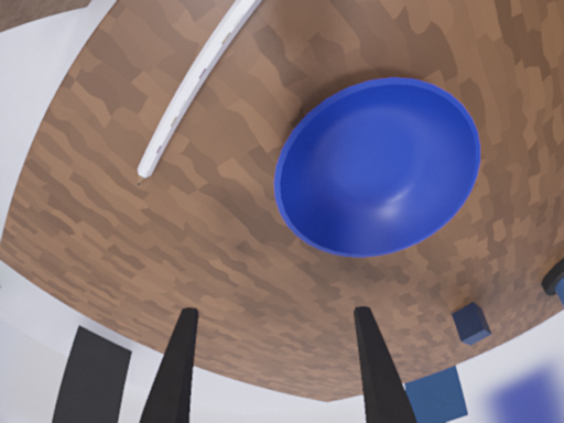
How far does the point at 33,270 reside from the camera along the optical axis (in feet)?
0.84

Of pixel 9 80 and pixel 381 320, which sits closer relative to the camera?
pixel 381 320

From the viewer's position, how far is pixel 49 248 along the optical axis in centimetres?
22.7

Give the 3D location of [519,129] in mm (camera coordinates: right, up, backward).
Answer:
(166, 57, -151)

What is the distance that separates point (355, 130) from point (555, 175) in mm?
203

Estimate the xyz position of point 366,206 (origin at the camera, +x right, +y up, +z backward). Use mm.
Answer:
(56, 3, -189)

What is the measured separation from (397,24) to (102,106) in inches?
6.54

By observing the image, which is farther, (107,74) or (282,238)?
(282,238)

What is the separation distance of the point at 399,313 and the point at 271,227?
20.9 centimetres

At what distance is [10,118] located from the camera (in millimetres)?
804

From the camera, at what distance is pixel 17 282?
1.67 meters

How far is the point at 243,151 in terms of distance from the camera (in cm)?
16.7

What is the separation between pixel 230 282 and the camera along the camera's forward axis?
256mm

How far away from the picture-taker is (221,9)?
112 millimetres

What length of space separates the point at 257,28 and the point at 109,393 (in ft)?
9.71

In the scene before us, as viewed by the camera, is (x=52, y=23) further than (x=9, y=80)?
No

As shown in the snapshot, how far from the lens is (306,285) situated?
262 millimetres
